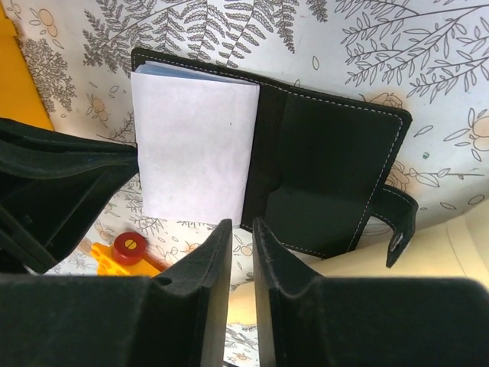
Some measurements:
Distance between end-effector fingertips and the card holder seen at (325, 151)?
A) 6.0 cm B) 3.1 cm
A
